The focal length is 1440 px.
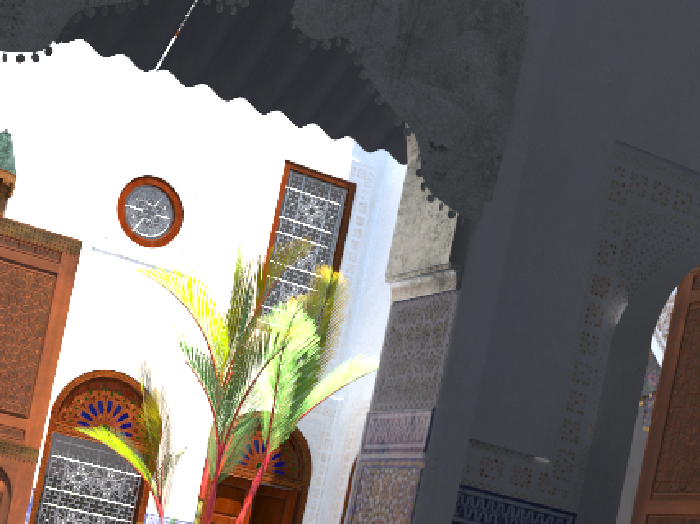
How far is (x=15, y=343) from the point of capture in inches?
294

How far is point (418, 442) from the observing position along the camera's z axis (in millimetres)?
2996

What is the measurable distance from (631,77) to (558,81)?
0.22 metres

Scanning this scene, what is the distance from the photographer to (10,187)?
7.56 m

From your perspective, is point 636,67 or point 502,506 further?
point 636,67

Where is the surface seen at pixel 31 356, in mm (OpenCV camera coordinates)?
(-1665, 478, 7510)

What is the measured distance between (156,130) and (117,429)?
1.75 meters

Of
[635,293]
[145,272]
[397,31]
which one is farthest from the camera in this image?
[145,272]

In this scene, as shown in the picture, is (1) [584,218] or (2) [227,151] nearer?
(1) [584,218]

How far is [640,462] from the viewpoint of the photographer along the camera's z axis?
951 centimetres

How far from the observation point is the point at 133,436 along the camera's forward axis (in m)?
7.80

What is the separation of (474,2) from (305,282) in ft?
26.0

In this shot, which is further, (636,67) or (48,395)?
(48,395)

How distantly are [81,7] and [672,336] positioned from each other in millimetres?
3727

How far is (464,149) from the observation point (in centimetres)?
307

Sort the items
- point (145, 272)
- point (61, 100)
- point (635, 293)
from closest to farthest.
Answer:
1. point (635, 293)
2. point (145, 272)
3. point (61, 100)

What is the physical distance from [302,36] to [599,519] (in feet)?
4.31

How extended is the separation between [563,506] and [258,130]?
5.21 meters

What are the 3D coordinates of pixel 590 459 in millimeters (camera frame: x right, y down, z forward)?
(579, 472, 3485)

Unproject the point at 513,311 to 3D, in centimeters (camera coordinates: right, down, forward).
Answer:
(38, 12, 343)

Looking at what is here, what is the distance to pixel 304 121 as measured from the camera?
404 cm

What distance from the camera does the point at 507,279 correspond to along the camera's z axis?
3432 mm

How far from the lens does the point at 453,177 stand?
3055 millimetres
